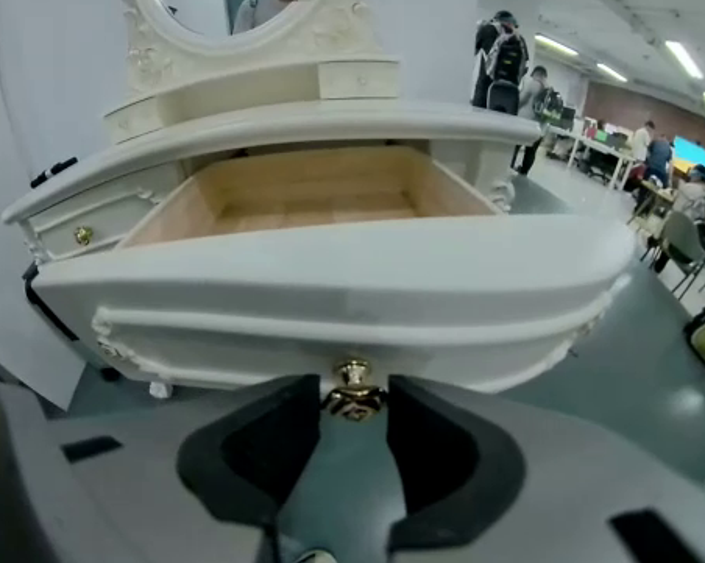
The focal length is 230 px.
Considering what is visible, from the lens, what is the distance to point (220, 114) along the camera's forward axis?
0.425 metres

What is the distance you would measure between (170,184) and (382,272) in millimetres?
329

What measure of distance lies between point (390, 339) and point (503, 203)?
0.335 metres

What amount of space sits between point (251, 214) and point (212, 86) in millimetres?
378

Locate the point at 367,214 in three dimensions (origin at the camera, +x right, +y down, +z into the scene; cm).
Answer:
(2.1, -9.3, 31.8)

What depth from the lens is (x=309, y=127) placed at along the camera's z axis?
20.7 centimetres

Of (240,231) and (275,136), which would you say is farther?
(240,231)

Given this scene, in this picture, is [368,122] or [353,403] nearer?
[353,403]

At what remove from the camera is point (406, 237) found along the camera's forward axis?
90 millimetres

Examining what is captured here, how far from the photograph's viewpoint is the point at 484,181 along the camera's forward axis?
0.294 m

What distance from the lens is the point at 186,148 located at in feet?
0.697

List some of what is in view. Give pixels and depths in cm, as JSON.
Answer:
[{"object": "small brass knob", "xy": [353, 396], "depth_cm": 10.0}]

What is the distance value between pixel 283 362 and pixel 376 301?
0.204 ft

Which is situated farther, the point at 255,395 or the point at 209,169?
the point at 209,169

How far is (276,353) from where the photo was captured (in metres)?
0.113

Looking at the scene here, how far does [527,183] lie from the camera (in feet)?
7.379

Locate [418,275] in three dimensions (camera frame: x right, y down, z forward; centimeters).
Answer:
(2.4, -0.2, 8.4)

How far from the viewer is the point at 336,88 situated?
1.294 feet
